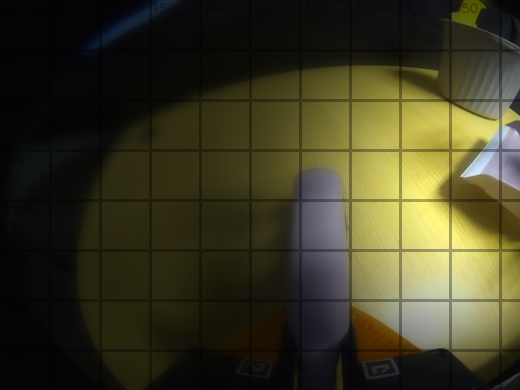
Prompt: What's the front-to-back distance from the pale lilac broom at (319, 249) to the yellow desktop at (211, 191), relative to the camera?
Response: By about 13.3cm.

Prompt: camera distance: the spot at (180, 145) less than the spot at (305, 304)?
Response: no

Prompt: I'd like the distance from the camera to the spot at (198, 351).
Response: The depth is 7.1cm.

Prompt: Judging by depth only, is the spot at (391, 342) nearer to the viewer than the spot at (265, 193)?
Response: yes

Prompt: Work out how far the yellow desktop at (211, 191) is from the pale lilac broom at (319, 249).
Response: Roughly 16.8cm in a straight line.

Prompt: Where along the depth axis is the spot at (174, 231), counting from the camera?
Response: The depth is 23.1cm.

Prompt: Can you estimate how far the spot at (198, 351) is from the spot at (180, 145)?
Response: roughly 34.1cm

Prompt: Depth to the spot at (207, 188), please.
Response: 25.5cm or so.

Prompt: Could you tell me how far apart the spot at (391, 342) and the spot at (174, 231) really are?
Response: The distance is about 23.8cm.

